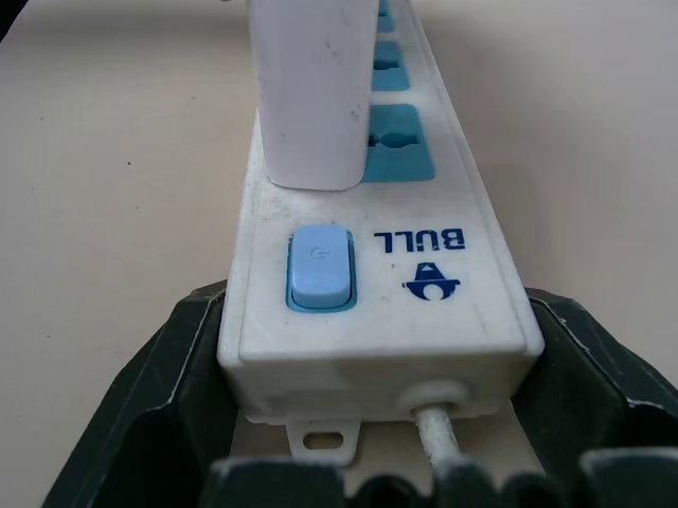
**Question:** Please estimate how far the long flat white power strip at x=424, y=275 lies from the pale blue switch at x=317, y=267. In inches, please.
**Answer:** About 0.8 inches.

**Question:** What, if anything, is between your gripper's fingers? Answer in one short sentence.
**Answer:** A white power strip is between the gripper's fingers.

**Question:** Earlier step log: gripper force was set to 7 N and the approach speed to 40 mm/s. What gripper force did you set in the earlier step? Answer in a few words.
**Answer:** 7 N

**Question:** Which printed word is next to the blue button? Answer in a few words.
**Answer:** The word BULL.

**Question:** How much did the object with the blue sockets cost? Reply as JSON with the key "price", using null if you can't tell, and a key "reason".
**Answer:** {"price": null, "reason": "I can't tell the price from the photo."}

